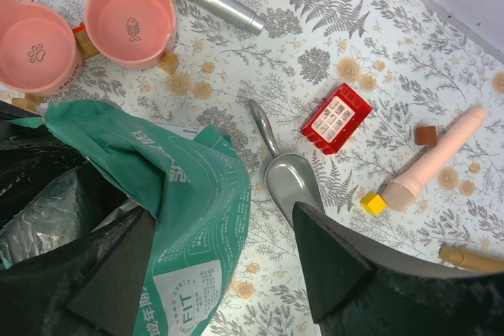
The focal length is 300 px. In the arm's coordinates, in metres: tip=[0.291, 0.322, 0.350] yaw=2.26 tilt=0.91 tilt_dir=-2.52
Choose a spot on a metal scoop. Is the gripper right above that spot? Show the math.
Metal scoop: at (289, 175)
Where the gripper would land: (207, 188)
Error right in the image ≈ 0.136 m
Error up in the image ≈ 0.022 m
Image right, in the arm's axes = (cos(yaw), sin(yaw)) = (cos(2.26), sin(2.26)) = (-0.636, 0.772)
Image up, in the arm's axes = (-sin(yaw), cos(yaw)) = (-0.772, -0.636)
Move = error right · image right + error up · image up = 0.136 · (-0.636, 0.772) + 0.022 · (-0.772, -0.636) = (-0.103, 0.091) m
Goal = tip + move = (0.291, 0.322) + (-0.103, 0.091) = (0.188, 0.413) m
Length of the move = √((-0.103)² + 0.091²) = 0.137 m
Lined up (within 0.02 m)? 0.137 ≥ 0.02, so no
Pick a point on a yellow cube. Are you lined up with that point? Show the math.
Yellow cube: at (374, 204)
Where the gripper would land: (207, 188)
Error right in the image ≈ 0.272 m
Error up in the image ≈ -0.026 m
Image right, in the arm's axes = (cos(yaw), sin(yaw)) = (cos(2.26), sin(2.26)) = (-0.636, 0.772)
Image up, in the arm's axes = (-sin(yaw), cos(yaw)) = (-0.772, -0.636)
Move = error right · image right + error up · image up = 0.272 · (-0.636, 0.772) + (-0.026) · (-0.772, -0.636) = (-0.153, 0.227) m
Goal = tip + move = (0.291, 0.322) + (-0.153, 0.227) = (0.138, 0.549) m
Length of the move = √((-0.153)² + 0.227²) = 0.274 m
Lined up (within 0.02 m)? 0.274 ≥ 0.02, so no
